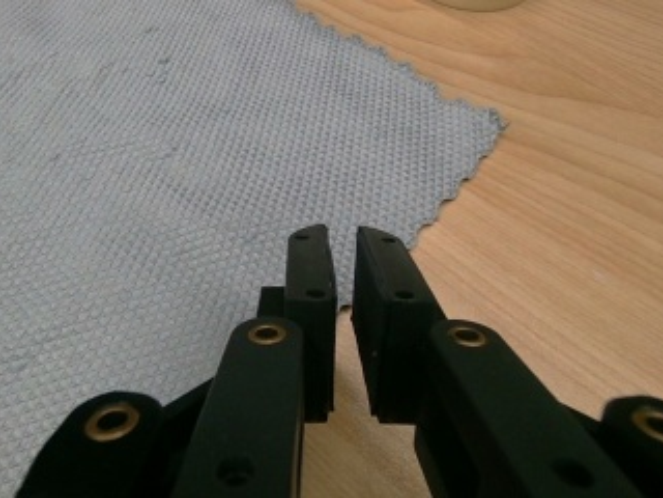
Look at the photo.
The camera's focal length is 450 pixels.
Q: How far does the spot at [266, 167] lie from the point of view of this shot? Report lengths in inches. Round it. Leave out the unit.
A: 6
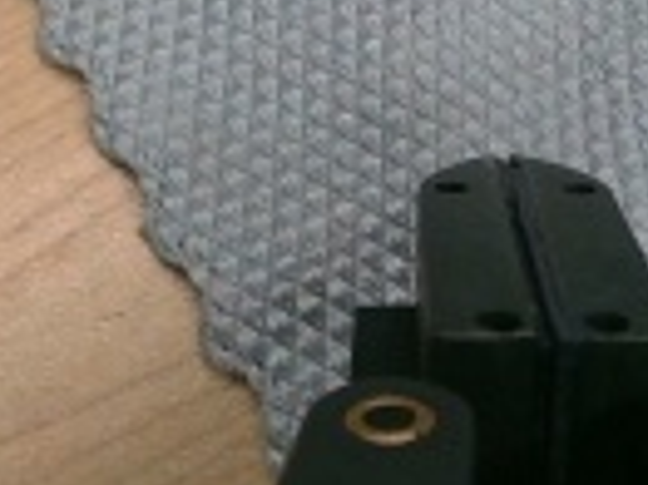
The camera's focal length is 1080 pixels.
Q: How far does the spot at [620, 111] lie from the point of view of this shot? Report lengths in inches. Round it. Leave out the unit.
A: 6
